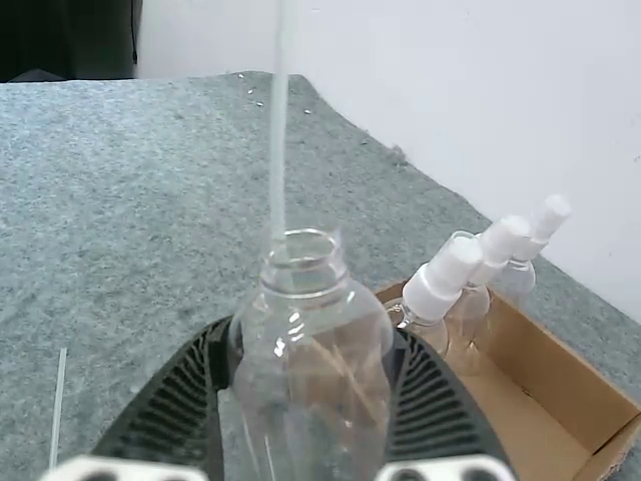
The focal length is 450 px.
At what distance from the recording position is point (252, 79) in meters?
0.687

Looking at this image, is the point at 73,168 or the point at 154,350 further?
the point at 73,168

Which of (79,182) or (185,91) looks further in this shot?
(185,91)

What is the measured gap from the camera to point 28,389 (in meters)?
0.256

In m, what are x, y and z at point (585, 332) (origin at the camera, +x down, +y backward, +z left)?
(0.080, -0.397, -0.224)

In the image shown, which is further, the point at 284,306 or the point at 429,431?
the point at 284,306

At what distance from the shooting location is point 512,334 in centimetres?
32.4

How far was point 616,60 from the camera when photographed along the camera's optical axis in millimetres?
394

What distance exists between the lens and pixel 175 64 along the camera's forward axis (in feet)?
3.462

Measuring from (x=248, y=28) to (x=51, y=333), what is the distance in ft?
2.224

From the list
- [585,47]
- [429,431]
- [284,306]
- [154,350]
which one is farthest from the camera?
[585,47]

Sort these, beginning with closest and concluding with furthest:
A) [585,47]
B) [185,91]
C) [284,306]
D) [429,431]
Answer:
[429,431]
[284,306]
[585,47]
[185,91]

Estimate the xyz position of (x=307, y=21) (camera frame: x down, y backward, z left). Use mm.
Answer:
(-332, -685, 33)

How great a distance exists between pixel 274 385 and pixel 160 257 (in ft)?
0.898

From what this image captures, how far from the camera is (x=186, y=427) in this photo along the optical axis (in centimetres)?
8.9

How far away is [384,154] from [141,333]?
0.390 m

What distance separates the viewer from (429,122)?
55.5 cm

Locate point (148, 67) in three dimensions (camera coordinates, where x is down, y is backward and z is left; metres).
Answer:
(-0.452, -1.180, 0.471)

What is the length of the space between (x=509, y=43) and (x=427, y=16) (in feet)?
0.369

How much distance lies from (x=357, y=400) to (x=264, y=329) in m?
0.030

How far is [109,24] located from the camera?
110.3 centimetres

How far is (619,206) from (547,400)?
0.207 metres

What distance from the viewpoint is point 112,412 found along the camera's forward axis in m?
0.257
